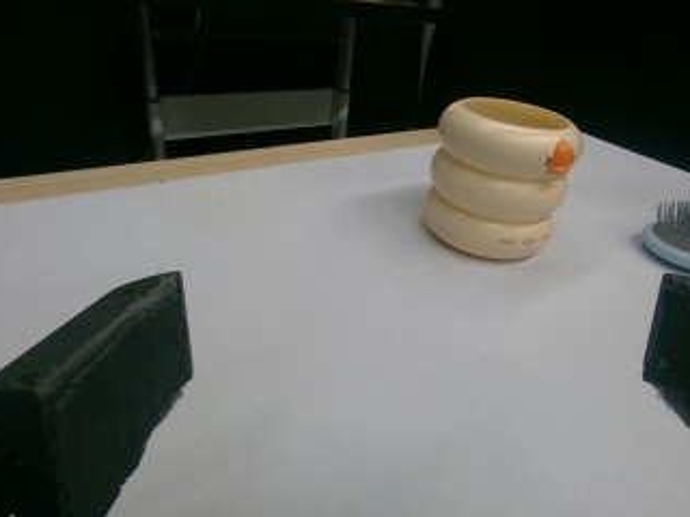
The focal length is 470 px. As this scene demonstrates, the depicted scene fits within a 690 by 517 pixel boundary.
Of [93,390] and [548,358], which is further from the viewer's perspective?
[548,358]

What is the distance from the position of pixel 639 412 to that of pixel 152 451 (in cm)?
23.5

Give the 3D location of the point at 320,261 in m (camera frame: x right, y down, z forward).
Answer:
(-0.016, 0.002, 0.325)

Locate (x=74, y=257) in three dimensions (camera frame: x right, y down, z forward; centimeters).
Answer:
(-16.8, -0.1, 30.3)

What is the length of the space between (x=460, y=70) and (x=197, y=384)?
1.614 metres

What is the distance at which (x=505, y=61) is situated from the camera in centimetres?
144.8

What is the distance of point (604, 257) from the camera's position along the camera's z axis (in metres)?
0.368

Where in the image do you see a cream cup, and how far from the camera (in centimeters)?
(499,179), 30.9 centimeters

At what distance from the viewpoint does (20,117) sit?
1253 mm

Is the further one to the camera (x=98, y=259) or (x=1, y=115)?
(x=1, y=115)

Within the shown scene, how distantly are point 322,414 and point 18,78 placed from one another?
1366 millimetres

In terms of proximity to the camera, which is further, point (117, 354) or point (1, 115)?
point (1, 115)

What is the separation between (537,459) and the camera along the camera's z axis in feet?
0.671

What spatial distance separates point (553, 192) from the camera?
12.42 inches

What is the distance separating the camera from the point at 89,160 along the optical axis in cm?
136.3

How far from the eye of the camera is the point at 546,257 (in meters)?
0.359

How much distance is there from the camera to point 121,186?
0.394 meters

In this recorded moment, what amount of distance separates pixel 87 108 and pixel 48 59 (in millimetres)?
136
